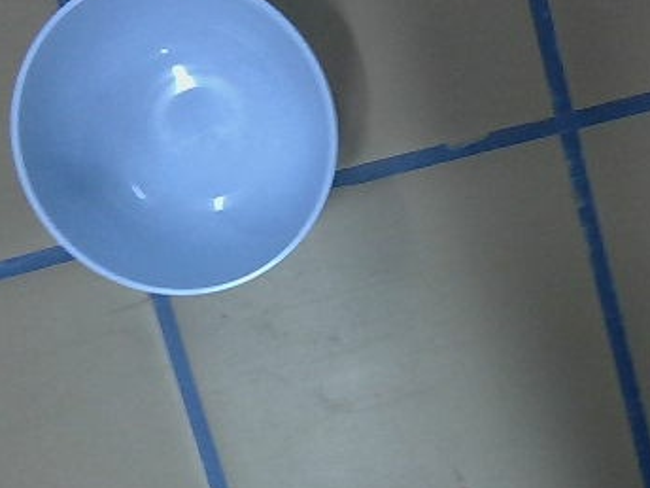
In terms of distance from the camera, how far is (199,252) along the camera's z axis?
1.478 feet

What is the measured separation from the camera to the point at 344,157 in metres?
0.469

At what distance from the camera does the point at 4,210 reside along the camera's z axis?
1.591 ft

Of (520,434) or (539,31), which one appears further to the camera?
(520,434)

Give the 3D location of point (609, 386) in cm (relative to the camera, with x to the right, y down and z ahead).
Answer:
(15.8, 7.9, 47.9)

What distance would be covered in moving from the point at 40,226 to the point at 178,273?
9.8cm

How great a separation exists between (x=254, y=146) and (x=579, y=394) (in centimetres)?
22.5

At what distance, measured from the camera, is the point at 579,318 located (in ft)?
1.554

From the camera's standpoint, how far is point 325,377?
19.24 inches

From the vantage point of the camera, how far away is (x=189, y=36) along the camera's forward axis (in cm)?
45.1

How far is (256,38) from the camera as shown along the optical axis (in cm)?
44.5

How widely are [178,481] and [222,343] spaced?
0.281ft

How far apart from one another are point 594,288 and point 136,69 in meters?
0.269

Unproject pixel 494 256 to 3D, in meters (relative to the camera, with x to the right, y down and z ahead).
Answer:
(0.092, 0.007, 0.471)

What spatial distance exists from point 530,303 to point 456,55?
14.0cm

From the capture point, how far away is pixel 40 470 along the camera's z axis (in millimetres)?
508

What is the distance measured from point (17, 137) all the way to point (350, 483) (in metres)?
0.257

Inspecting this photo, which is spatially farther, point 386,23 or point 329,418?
point 329,418

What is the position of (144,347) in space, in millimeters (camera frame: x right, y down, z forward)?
(-100, 57, 492)

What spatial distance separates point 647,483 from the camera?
0.487 meters

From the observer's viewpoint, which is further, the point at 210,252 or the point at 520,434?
the point at 520,434
